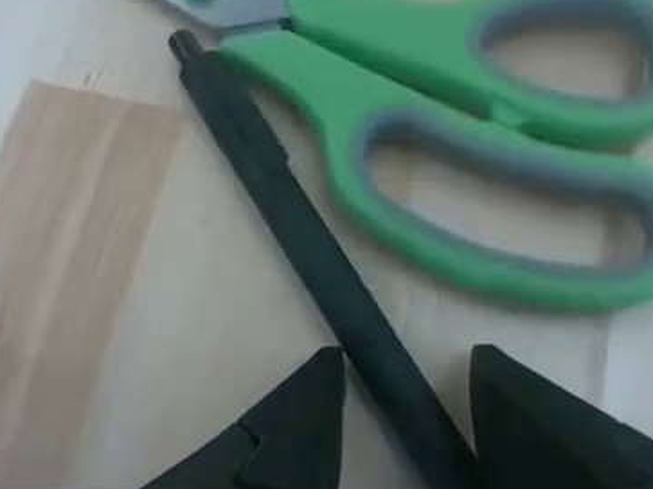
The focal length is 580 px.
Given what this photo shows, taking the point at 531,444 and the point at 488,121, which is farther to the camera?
the point at 488,121

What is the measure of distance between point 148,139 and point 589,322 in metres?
0.09

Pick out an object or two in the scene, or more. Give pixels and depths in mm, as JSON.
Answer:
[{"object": "black pen", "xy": [315, 252], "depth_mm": 107}]

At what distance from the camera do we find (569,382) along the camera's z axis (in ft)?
0.33

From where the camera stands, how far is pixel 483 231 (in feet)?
0.36

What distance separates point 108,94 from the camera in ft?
0.40

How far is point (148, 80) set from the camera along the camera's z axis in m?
0.12

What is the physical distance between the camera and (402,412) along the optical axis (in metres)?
0.10

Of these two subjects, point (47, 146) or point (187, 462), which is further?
point (47, 146)

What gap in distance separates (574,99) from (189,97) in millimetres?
76

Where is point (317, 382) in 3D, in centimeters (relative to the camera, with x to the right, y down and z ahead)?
(-0.1, 2.1, 8.9)

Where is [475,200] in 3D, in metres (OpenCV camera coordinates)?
(0.029, -0.008, 0.112)

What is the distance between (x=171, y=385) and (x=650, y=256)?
89 millimetres

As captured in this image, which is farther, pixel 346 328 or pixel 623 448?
pixel 346 328

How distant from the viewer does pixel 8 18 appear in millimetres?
131

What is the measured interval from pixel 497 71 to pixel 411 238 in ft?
0.13

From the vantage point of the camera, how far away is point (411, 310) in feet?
0.35

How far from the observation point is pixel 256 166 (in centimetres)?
11.3
